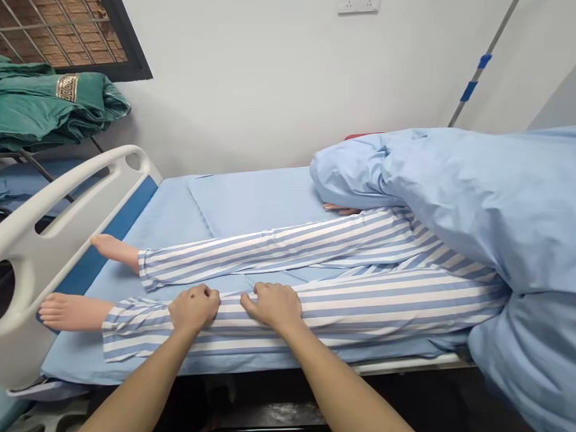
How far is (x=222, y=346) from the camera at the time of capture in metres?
0.471

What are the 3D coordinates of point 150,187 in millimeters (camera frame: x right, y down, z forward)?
(-574, -161, 969)

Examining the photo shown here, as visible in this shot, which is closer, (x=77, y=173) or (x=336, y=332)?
(x=336, y=332)

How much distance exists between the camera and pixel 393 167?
57.9cm

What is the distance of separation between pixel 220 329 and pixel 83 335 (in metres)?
0.297

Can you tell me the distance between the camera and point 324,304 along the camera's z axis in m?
0.459

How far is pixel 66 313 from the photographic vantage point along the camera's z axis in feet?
1.377

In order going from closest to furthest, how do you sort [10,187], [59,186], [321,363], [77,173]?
[321,363]
[59,186]
[77,173]
[10,187]

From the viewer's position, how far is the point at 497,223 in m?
0.394

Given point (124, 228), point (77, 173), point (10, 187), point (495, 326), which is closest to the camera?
point (495, 326)

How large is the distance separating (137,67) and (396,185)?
1.343m

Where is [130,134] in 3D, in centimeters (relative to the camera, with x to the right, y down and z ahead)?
(-85.4, -58.8, 122.9)

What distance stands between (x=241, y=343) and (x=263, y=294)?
5.45 inches

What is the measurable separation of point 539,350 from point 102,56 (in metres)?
2.945

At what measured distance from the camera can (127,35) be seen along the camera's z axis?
0.948 meters

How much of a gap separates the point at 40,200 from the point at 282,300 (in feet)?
1.885

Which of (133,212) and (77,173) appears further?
(133,212)

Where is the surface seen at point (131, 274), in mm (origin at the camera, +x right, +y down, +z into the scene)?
(-409, 201, 620)

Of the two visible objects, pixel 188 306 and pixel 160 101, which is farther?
pixel 160 101

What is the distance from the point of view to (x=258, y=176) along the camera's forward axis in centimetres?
103.5

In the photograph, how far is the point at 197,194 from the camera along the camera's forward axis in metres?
0.934

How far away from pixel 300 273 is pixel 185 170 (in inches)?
48.37

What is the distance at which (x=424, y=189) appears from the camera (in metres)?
0.493
